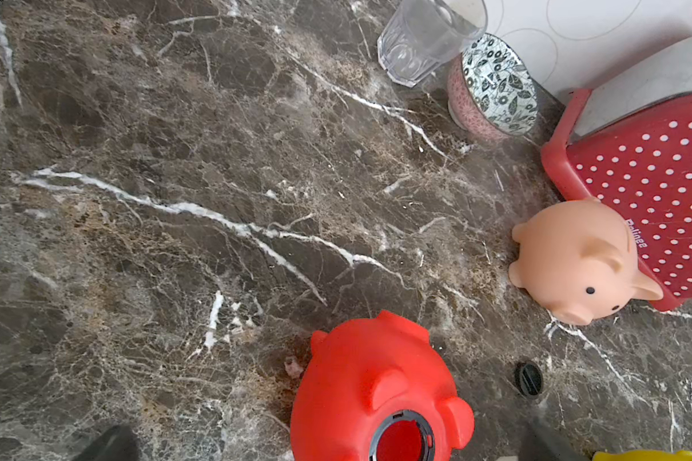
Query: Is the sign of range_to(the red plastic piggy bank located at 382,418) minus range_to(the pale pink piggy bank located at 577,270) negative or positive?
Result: negative
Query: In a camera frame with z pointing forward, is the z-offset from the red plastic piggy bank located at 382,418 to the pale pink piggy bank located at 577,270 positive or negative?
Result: positive
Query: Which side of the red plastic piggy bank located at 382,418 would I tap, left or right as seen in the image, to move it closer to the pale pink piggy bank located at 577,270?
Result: left
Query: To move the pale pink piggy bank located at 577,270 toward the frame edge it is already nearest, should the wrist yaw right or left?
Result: left
